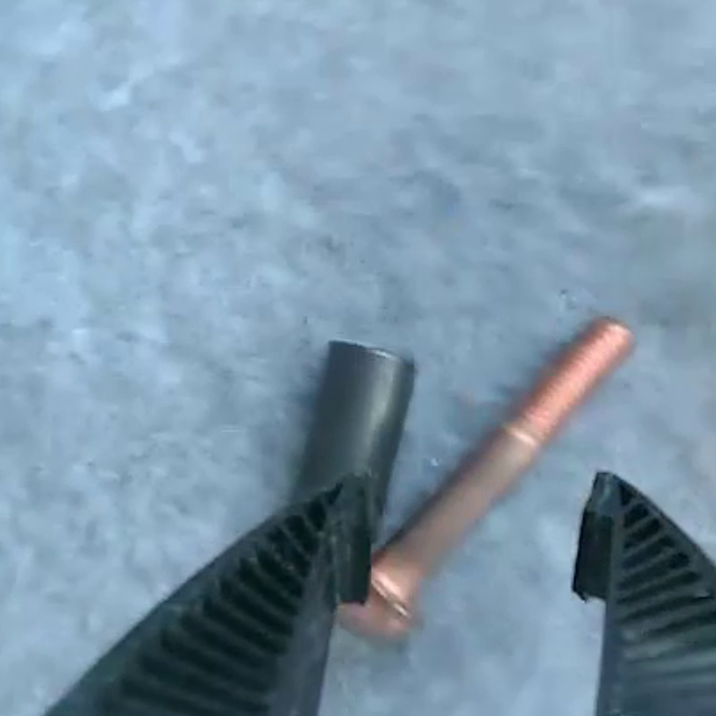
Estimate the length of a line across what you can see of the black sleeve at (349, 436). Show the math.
Real span ≈ 1.7 cm
Endpoints: (309, 426), (397, 448)
Apparent span = √((397 − 309)² + (448 − 426)²) = 91 px
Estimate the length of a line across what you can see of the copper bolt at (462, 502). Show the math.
Real span ≈ 7.5 cm
Endpoints: (358, 633), (608, 319)
Apparent span = √((608 − 358)² + (633 − 319)²) = 401 px
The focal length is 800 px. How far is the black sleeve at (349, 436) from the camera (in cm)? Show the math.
Distance from the camera = focal length × real span ÷ apparent span = 800 × 1.7 ÷ 91 = 14.9 cm
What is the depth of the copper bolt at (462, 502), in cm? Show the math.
Distance from the camera = focal length × real span ÷ apparent span = 800 × 7.5 ÷ 401 = 15.0 cm
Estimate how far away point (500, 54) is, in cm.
16.7
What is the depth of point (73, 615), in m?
0.157
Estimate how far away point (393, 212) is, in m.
0.164
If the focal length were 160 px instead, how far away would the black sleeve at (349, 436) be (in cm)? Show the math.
Distance from the camera = focal length × real span ÷ apparent span = 160 × 1.7 ÷ 91 = 3.0 cm
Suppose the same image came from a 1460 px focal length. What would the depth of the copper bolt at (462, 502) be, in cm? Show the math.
Distance from the camera = focal length × real span ÷ apparent span = 1460 × 7.5 ÷ 401 = 27.3 cm
